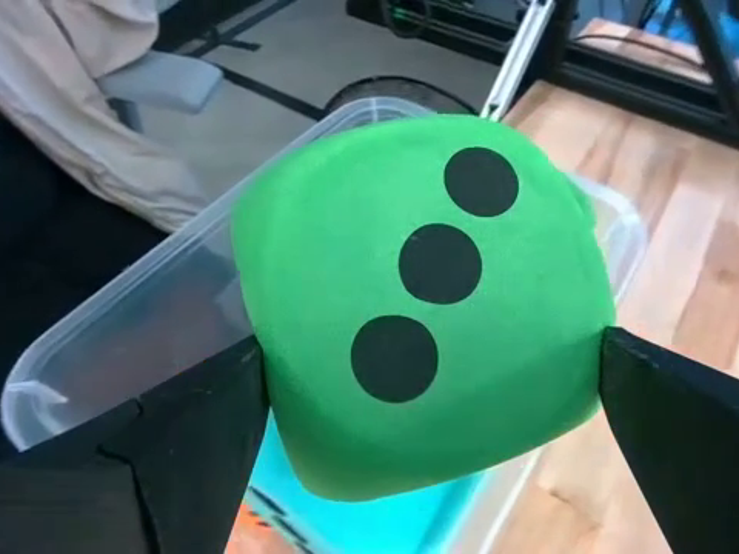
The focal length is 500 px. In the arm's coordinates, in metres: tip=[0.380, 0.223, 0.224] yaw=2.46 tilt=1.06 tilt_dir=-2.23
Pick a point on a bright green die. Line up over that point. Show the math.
Bright green die: pixel (424, 322)
Going straight down, the gripper lands at: (445, 359)
Error right in the picture ≈ -0.005 m
Error up in the picture ≈ 0.002 m
Picture right, in the arm's axes = (cos(yaw), sin(yaw)) = (cos(2.46), sin(2.46)) = (-0.777, 0.630)
Picture up, in the arm's axes = (-sin(yaw), cos(yaw)) = (-0.630, -0.777)
Move = error right × picture right + error up × picture up = -0.005 × (-0.777, 0.630) + 0.002 × (-0.630, -0.777) = (0.003, -0.005) m
Goal = tip + move = (0.380, 0.223) + (0.003, -0.005) = (0.383, 0.218) m
Length of the move = √(0.003² + (-0.005)²) = 0.006 m
Lined up before moving (within 0.02 m)? 0.006 < 0.02, so yes
